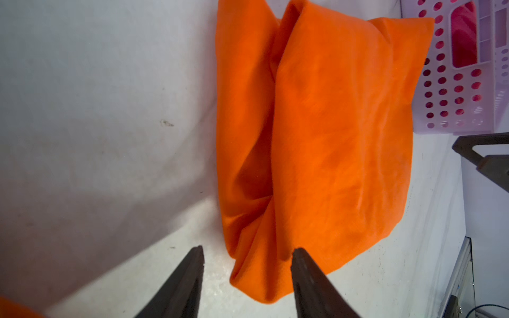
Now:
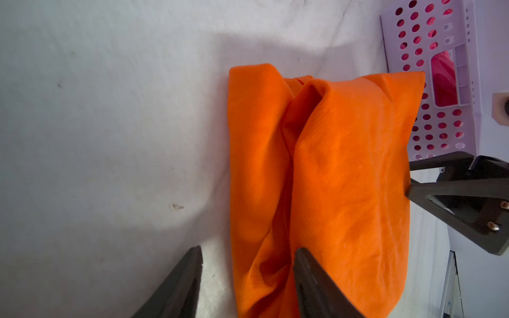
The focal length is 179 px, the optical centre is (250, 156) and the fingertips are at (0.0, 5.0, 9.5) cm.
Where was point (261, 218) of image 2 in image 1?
[242, 138]
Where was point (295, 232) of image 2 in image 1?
[272, 153]
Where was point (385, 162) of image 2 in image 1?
[380, 110]
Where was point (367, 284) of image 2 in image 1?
[345, 213]
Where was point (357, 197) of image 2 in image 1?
[337, 125]
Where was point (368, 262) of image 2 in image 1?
[348, 192]
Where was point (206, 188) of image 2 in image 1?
[195, 113]
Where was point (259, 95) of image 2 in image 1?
[242, 19]
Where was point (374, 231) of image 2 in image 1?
[354, 161]
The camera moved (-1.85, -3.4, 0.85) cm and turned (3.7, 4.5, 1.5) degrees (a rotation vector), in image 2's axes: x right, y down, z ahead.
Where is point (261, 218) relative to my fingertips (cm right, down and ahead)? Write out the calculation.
In image 1: (242, 138)
Lens distortion: small
With the camera's turn undone = (242, 138) rotated by (-3.7, -4.5, -1.5) degrees = (228, 150)
Shift in y = 150 - 218 = -68 px
Pixels from centre = 150 - 156 = -6 px
Depth = (focal length · move down - pixels from centre · move ahead) / shift = (179 · (-3.4) - (-6) · 0.85) / (-68) = (-608.6 - (-5.1)) / (-68) = -603.5 / (-68) = 8.9 cm
Right of the camera ≈ 0.5 cm
Down from the camera ≈ 2.9 cm
From the fingertips = (right, down, depth) - fingertips = (0.5, 2.9, 8.9) - (0.0, 5.0, 9.5) = (0.5, -2.1, -0.6) cm
If I closed now, would that point be between the fingertips? no
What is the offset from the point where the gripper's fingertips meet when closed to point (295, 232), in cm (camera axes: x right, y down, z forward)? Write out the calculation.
In image 1: (272, 153)
Lens distortion: small
With the camera's turn undone = (272, 153) rotated by (-3.7, -4.5, -1.5) degrees = (258, 164)
Shift in y = 164 - 232 = -68 px
Pixels from centre = 164 - 156 = 8 px
Depth = (focal length · move down - pixels from centre · move ahead) / shift = (179 · (-3.4) - 8 · 0.85) / (-68) = (-608.6 - 6.8) / (-68) = -615.4 / (-68) = 9.0 cm
Right of the camera ≈ 2.2 cm
Down from the camera ≈ 3.6 cm
From the fingertips = (right, down, depth) - fingertips = (2.2, 3.6, 9.0) - (0.0, 5.0, 9.5) = (2.2, -1.4, -0.5) cm
If I closed now, would that point be between the fingertips? maybe
